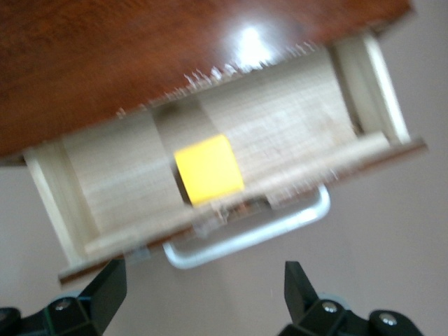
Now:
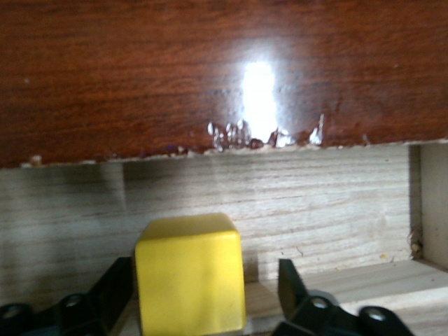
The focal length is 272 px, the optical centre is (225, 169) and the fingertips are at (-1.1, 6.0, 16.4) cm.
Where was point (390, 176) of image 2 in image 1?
[323, 85]
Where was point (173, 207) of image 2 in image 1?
[191, 143]
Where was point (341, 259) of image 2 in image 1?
[306, 148]
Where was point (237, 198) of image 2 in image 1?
[227, 126]
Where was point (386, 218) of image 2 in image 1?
[329, 113]
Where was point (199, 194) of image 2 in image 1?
[204, 131]
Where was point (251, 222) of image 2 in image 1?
[240, 139]
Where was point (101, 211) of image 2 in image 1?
[151, 155]
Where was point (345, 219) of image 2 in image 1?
[301, 121]
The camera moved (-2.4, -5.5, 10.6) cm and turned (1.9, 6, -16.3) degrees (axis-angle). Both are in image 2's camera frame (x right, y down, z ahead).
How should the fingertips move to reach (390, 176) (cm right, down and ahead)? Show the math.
Match in image 1: (323, 85)
Lens distortion: small
Corrected for the turn = (323, 85) rotated by (-1.9, -6, 16.3) degrees = (309, 123)
Shift in x = 309 − 390 = -81 px
Pixels from centre = 309 − 225 = 84 px
Depth = (focal length × move right − pixels from centre × move ahead) ÷ shift = (272 × (-2.4) − 84 × 10.6) ÷ (-81) = (-652.8 − 890.4) ÷ (-81) = -1543.2 ÷ (-81) = 19.1 cm
Right of the camera = (x − centre x) × depth ÷ focal length = (390 − 225) × 19.1 ÷ 272 = 11.6 cm
Down from the camera = (y − centre y) × depth ÷ focal length = (176 − 169) × 19.1 ÷ 272 = 0.5 cm
From the fingertips = (right, down, depth) − fingertips = (11.6, 0.5, 19.1) − (-1.1, 6.0, 16.4) = (12.7, -5.5, 2.7) cm
Between the fingers? no
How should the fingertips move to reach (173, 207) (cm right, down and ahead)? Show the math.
Match in image 1: (191, 143)
Lens distortion: small
Corrected for the turn = (191, 143) rotated by (-1.9, -6, 16.3) degrees = (170, 139)
Shift in y = 139 − 207 = -68 px
Pixels from centre = 139 − 169 = -30 px
Depth = (focal length × move down − pixels from centre × move ahead) ÷ shift = (272 × (-5.5) − (-30) × 10.6) ÷ (-68) = (-1496 − (-318)) ÷ (-68) = -1178 ÷ (-68) = 17.3 cm
Right of the camera = (x − centre x) × depth ÷ focal length = (173 − 225) × 17.3 ÷ 272 = -3.3 cm
Down from the camera = (y − centre y) × depth ÷ focal length = (207 − 169) × 17.3 ÷ 272 = 2.4 cm
From the fingertips = (right, down, depth) − fingertips = (-3.3, 2.4, 17.3) − (-1.1, 6.0, 16.4) = (-2.2, -3.6, 0.9) cm
Between the fingers? no
